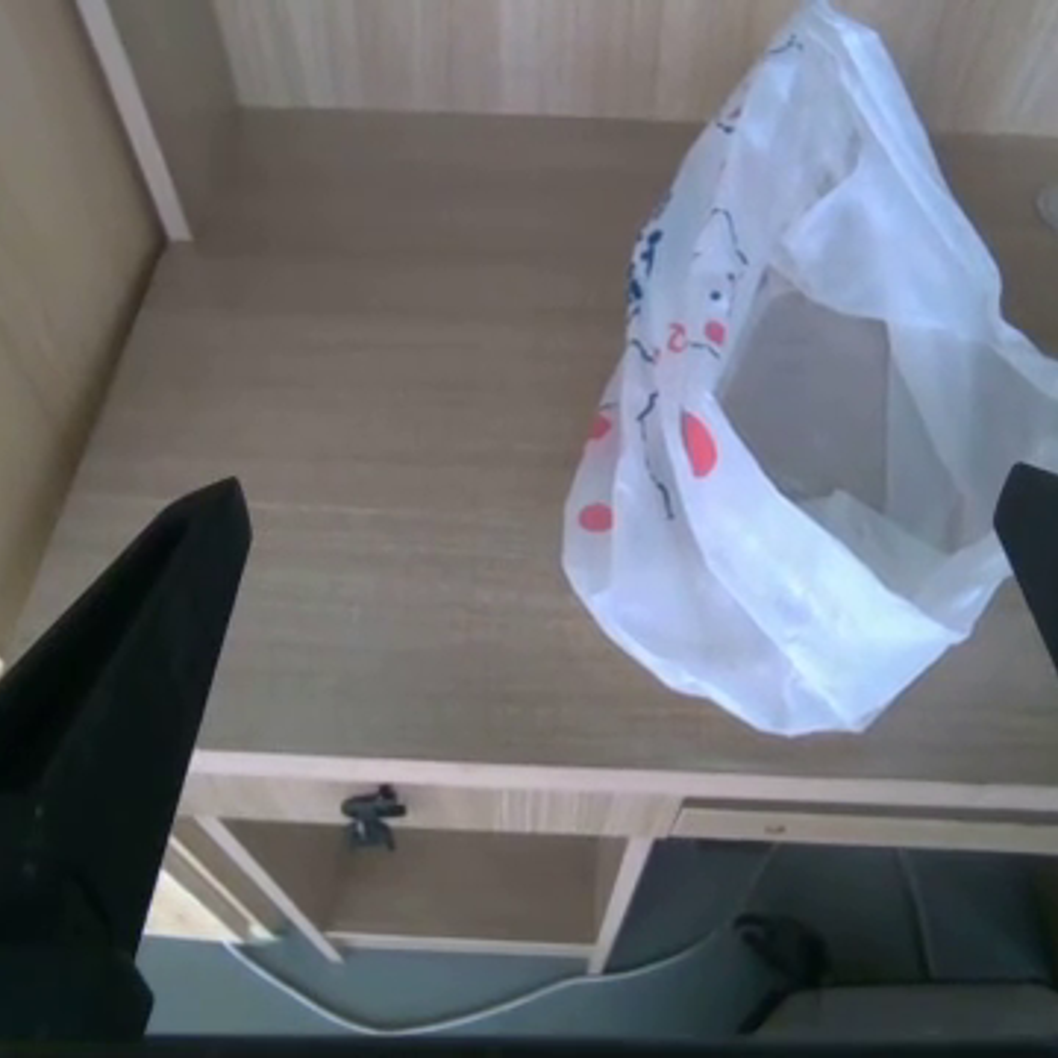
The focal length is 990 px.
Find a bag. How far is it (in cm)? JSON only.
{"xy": [833, 398], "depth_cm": 52.2}
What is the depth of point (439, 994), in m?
1.011
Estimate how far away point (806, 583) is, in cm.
37.0
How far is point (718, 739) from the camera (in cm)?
42.3
